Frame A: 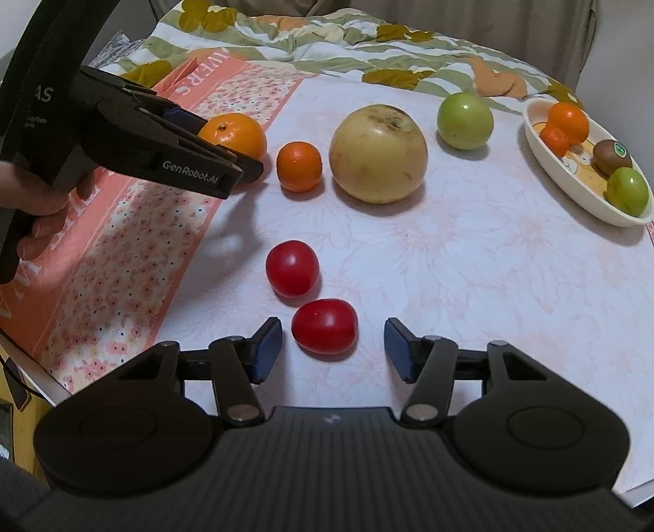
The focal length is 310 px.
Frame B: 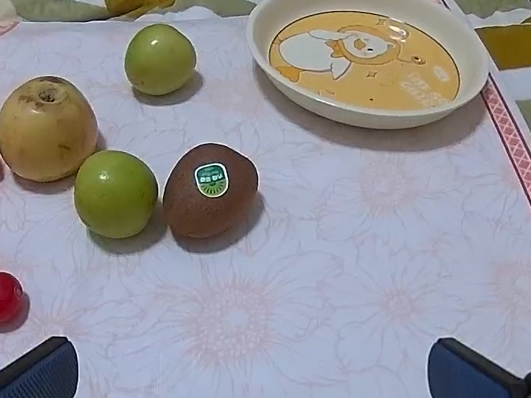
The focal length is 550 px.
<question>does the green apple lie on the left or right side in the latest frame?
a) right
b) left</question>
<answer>b</answer>
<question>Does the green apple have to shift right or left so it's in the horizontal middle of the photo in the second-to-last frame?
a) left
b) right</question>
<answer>a</answer>
